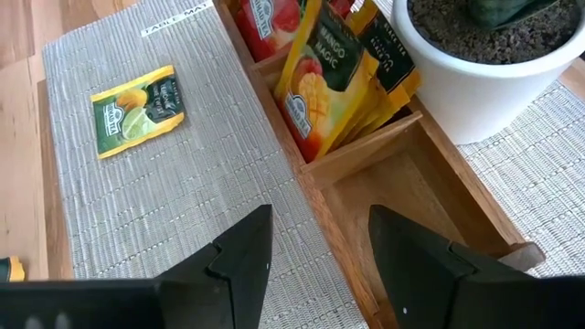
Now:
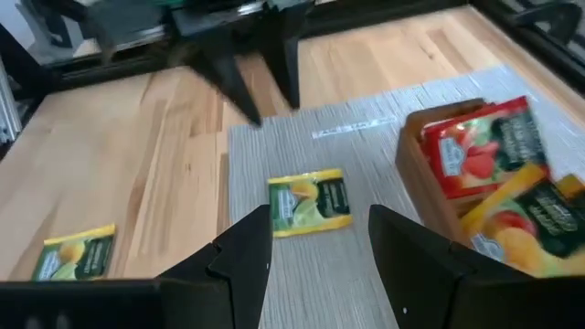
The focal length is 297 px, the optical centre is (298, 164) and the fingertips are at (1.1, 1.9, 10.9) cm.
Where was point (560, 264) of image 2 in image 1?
[341, 98]
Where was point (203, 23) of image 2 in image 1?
out of view
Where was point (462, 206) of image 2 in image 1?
[273, 66]
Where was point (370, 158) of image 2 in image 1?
[205, 44]
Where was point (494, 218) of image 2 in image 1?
[296, 70]
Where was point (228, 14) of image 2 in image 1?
out of view
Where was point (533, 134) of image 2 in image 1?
out of view
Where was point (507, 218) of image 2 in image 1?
[303, 65]
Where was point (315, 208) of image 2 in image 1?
[144, 115]
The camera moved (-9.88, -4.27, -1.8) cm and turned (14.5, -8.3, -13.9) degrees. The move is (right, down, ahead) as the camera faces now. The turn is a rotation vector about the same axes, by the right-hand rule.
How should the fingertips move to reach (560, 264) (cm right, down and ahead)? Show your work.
Match in image 1: (341, 98)
Lens distortion: small
Corrected for the turn = (341, 98) rotated by (-14.5, 8.3, 13.9) degrees = (391, 190)
Parallax in x = 391 − 560 = -169 px
Pixels from centre = 391 − 298 = 93 px
Depth = (focal length × move right − pixels from centre × move ahead) ÷ parallax = (297 × (-9.88) − 93 × (-1.8)) ÷ (-169) = (-2934.36 − (-167.4)) ÷ (-169) = -2766.96 ÷ (-169) = 16.4 cm
Right of the camera ≈ 14.7 cm
Down from the camera ≈ 5.6 cm
Offset = (right, down, depth) − fingertips = (14.7, 5.6, 16.4) − (1.1, 1.9, 10.9) = (13.6, 3.7, 5.5) cm
Would the fingertips close on that exact spot? no
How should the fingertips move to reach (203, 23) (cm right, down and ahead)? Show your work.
Match in image 1: out of view, so can't triangulate
Estimated depth ≈ 18.1 cm
Right of the camera ≈ -5.9 cm
Down from the camera ≈ -8.7 cm
Offset = (right, down, depth) − fingertips = (-5.9, -8.7, 18.1) − (1.1, 1.9, 10.9) = (-7.0, -10.6, 7.2) cm
Would the fingertips close on that exact spot? no
